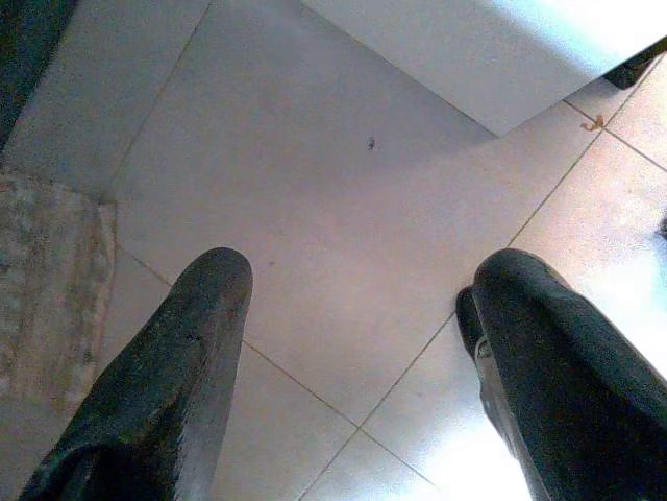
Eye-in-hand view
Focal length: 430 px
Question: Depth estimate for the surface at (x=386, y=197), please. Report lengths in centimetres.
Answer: Looks like 62.2 centimetres.

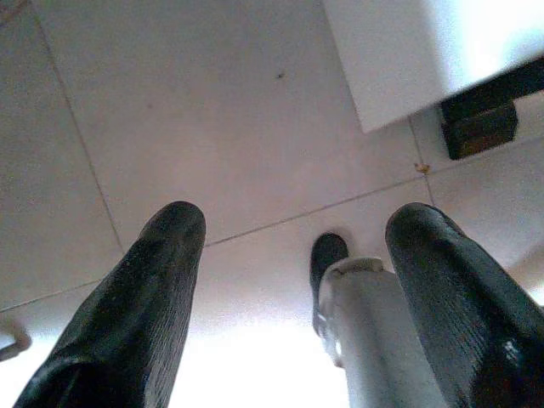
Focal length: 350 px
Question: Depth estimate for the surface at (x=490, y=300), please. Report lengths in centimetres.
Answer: Looks like 6.2 centimetres.

